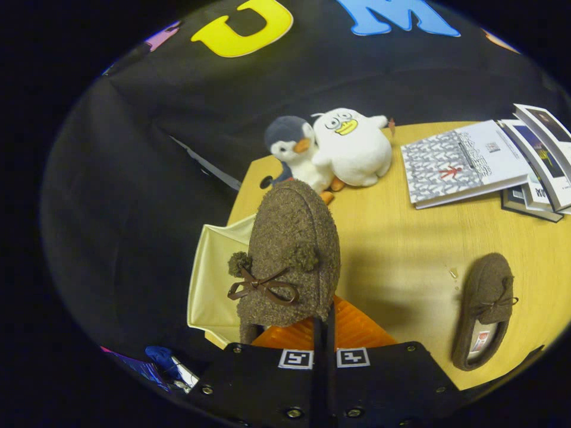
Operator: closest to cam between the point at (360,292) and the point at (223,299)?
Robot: the point at (360,292)
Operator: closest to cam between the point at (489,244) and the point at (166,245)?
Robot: the point at (489,244)
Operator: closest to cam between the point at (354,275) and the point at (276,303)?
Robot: the point at (276,303)
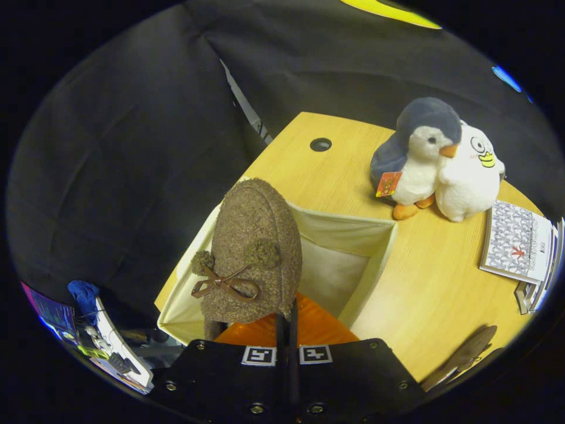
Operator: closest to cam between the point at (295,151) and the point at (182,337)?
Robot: the point at (182,337)
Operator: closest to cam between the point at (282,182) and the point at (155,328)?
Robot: the point at (282,182)
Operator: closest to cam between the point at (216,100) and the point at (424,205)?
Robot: the point at (424,205)
